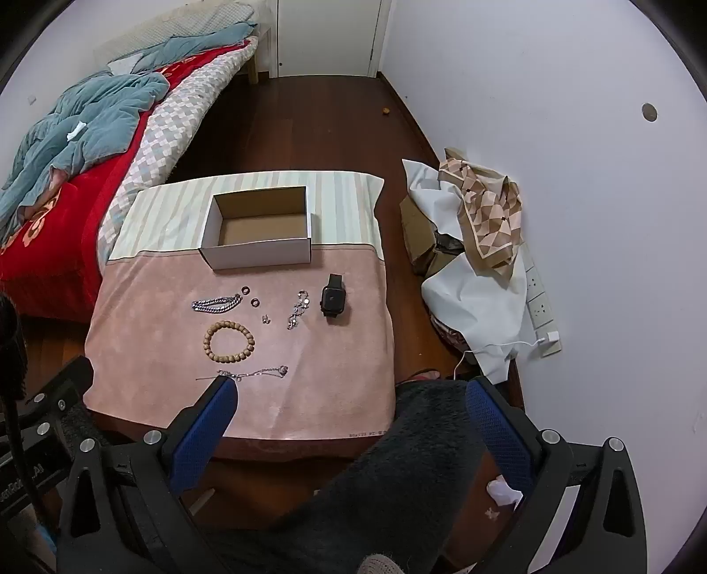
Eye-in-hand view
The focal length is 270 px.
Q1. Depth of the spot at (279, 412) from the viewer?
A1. About 0.362 m

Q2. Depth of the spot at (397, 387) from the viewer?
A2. About 0.437 m

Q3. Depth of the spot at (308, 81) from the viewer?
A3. About 1.698 m

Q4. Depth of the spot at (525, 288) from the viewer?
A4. About 0.727 m

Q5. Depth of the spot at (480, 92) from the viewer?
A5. About 0.745 m

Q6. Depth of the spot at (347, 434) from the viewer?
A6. About 0.359 m

